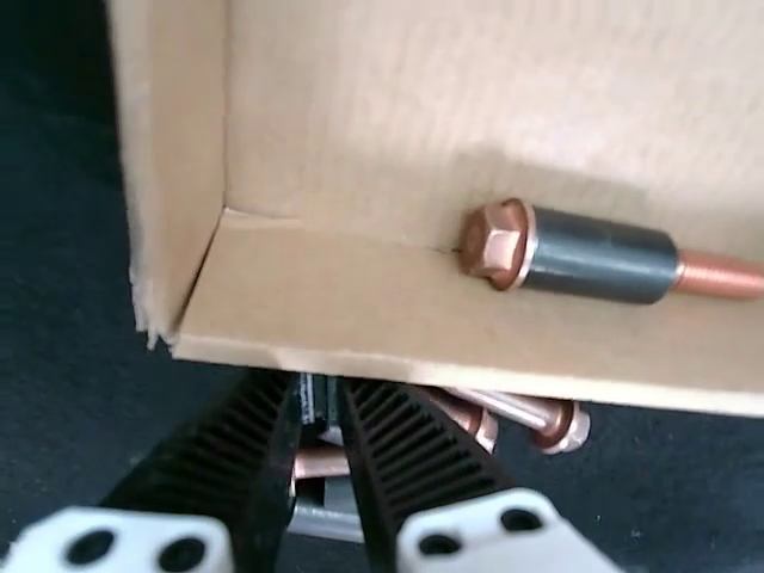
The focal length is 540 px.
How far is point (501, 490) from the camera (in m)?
0.083
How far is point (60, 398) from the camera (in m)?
0.170
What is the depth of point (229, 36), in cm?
10.9
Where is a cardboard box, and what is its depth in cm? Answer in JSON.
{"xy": [358, 310], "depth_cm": 11.8}
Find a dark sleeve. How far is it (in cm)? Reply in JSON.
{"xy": [586, 257], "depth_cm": 12.4}
